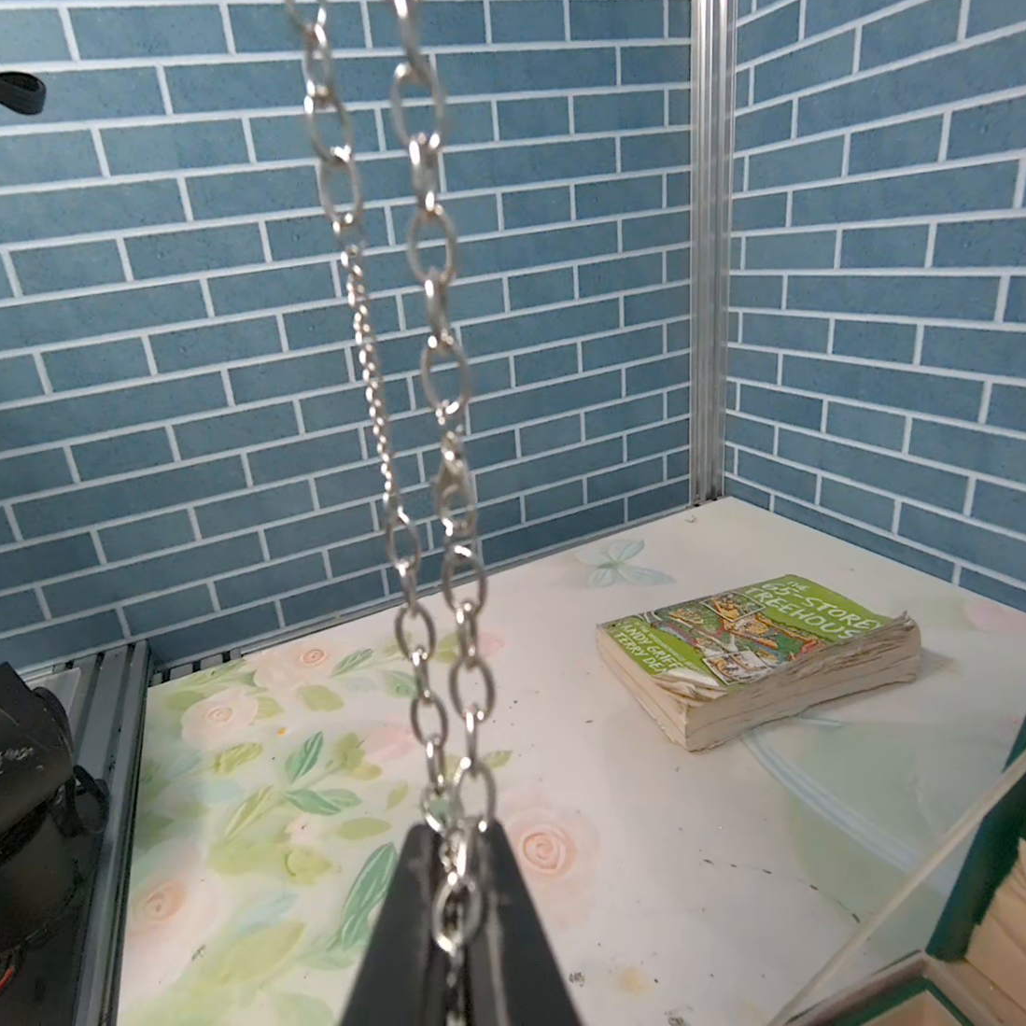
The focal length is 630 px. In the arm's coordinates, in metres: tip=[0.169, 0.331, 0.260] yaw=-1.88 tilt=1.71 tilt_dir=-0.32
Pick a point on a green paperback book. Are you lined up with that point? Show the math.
Green paperback book: pixel (725, 662)
Going straight down, the gripper lands at: (443, 846)
Gap right in the picture ≈ 0.185 m
Gap up in the picture ≈ 0.334 m
Picture right, in the arm's axes = (cos(yaw), sin(yaw)) = (cos(-1.88), sin(-1.88)) = (-0.304, -0.953)
Picture up, in the arm's axes = (-sin(yaw), cos(yaw)) = (0.953, -0.304)
Move = gap right × picture right + gap up × picture up = 0.185 × (-0.304, -0.953) + 0.334 × (0.953, -0.304) = (0.262, -0.278) m
Target = tip + move = (0.169, 0.331) + (0.262, -0.278) = (0.431, 0.053) m
Length of the move = √(0.262² + (-0.278)²) = 0.382 m
Lined up (within 0.02 m)? 0.382 ≥ 0.02, so no
